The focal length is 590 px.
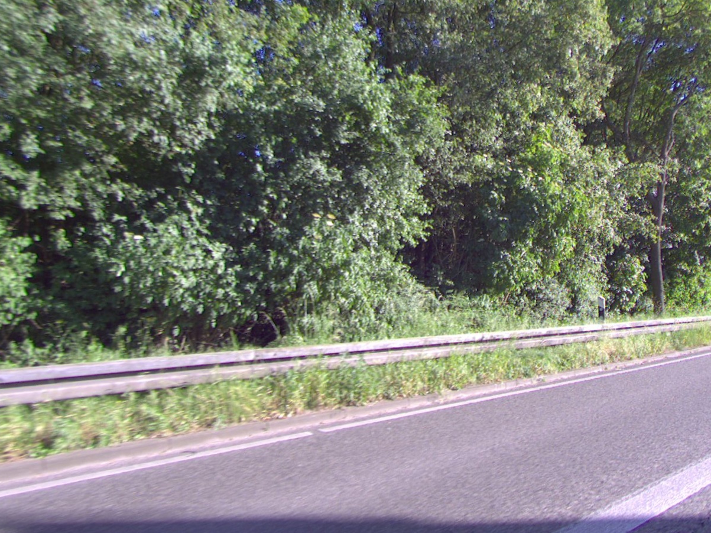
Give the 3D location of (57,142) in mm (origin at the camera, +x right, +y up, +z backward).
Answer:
(-4134, 1664, -8293)

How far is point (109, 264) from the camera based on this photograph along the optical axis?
8.47 meters

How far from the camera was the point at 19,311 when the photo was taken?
26.4 feet

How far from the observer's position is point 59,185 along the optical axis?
320 inches

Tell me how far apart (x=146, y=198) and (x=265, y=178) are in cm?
187

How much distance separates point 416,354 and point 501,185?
6.89 meters

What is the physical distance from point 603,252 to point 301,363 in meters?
15.7

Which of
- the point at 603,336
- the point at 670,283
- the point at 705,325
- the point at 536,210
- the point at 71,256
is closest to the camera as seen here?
the point at 71,256

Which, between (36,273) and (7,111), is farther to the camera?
(36,273)

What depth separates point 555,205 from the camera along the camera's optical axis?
13005 mm

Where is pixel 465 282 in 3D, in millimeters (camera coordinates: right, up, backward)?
(2580, -354, -13675)

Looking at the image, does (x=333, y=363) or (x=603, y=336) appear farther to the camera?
(x=603, y=336)

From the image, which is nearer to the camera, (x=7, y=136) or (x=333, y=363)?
(x=333, y=363)

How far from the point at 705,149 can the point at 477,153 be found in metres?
11.3

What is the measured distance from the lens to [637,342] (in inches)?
453

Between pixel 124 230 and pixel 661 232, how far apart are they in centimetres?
1706

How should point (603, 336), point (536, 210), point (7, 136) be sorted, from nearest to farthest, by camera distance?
point (7, 136) < point (603, 336) < point (536, 210)

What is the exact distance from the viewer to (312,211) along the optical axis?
386 inches

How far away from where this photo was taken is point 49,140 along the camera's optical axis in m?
8.20

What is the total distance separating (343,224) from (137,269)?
3.29 metres

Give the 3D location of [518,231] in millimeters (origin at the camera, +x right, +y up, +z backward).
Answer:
(3728, 757, -13291)

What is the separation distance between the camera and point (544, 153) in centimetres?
1351

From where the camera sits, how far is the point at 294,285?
31.0 ft
